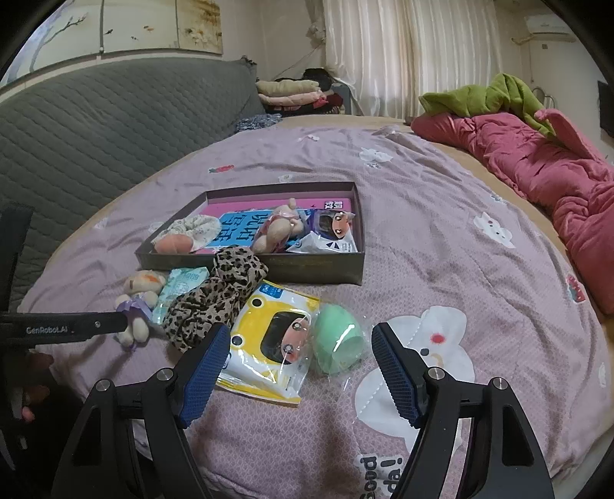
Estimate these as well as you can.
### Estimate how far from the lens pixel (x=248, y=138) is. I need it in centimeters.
86.6

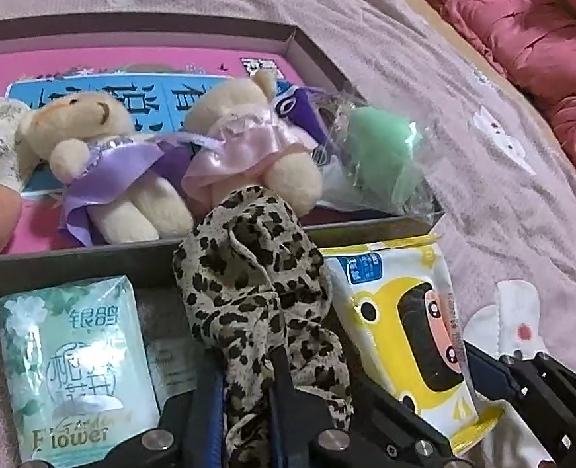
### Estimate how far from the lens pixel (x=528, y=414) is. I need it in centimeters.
15.7

